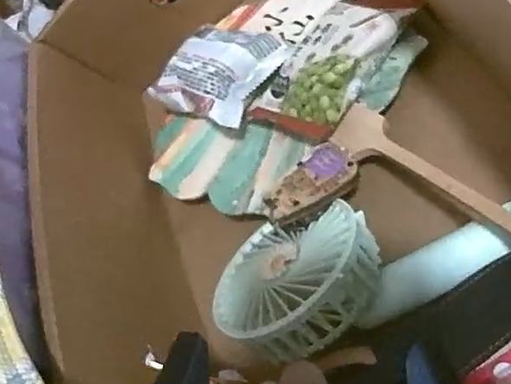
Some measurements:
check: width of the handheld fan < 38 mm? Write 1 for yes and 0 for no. 0
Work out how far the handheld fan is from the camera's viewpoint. 232 mm.
